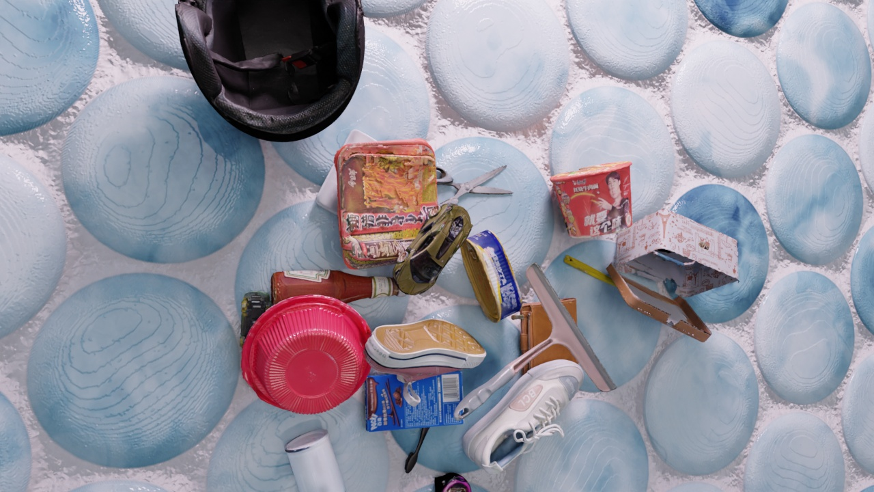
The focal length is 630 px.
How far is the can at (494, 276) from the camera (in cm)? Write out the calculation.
Endpoints: (475, 234), (507, 317)
Real span ≈ 14.5 cm
Span in pixels = √((507 − 475)² + (317 − 234)²) = 89 px
Depth = focal length × real span ÷ span in pixels = 630 × 14.5 ÷ 89 = 102.6 cm
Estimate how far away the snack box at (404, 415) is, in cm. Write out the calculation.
Endpoints: (365, 401), (462, 397)
Real span ≈ 15.4 cm
Span in pixels = √((462 − 365)² + (401 − 397)²) = 97 px
Depth = focal length × real span ÷ span in pixels = 630 × 15.4 ÷ 97 = 100.0 cm
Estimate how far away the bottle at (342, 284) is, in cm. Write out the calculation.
Endpoints: (271, 288), (397, 286)
Real span ≈ 19.2 cm
Span in pixels = √((397 − 271)² + (288 − 286)²) = 126 px
Depth = focal length × real span ÷ span in pixels = 630 × 19.2 ÷ 126 = 96.0 cm
